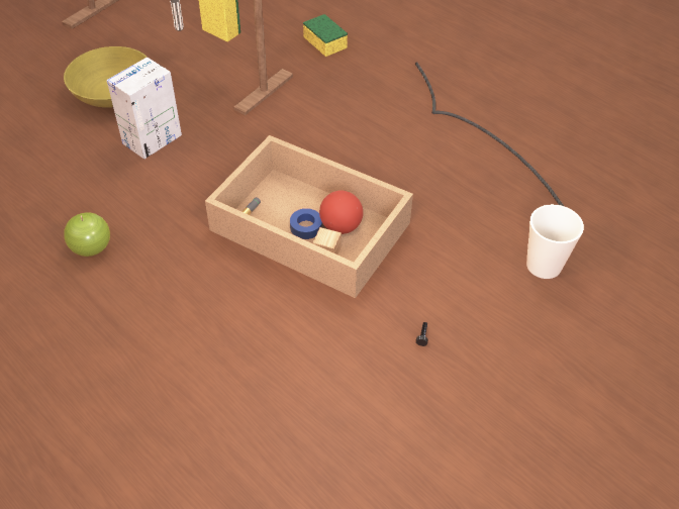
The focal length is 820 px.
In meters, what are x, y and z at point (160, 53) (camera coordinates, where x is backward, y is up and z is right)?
(-1.817, 0.447, -0.397)

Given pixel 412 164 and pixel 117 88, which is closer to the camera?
pixel 117 88

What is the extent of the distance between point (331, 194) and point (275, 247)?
13.7 centimetres

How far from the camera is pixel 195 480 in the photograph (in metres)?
1.159

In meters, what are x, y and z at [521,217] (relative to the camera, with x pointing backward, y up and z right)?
(-1.499, 0.067, 0.333)

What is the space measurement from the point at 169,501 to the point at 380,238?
1.737 feet

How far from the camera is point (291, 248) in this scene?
1.374m

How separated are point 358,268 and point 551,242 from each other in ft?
1.026

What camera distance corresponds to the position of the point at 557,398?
1252mm

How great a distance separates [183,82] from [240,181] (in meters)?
0.393

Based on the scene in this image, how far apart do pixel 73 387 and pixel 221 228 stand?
1.220ft

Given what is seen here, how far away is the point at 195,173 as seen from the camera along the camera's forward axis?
156.7 centimetres

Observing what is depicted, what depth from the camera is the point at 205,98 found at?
171.5 cm

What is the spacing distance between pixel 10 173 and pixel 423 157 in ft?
2.602

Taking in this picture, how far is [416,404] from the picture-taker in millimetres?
1242

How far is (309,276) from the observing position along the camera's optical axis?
140.1 centimetres

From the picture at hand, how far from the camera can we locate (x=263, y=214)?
4.901ft

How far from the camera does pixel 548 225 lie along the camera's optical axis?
1399 millimetres

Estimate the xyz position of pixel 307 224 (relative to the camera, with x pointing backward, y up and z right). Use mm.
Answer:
(-1478, 54, -57)
